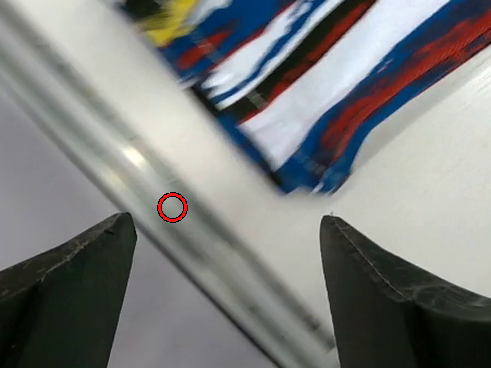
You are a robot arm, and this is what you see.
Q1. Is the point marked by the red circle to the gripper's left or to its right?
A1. Left.

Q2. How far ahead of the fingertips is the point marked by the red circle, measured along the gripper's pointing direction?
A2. About 52 mm.

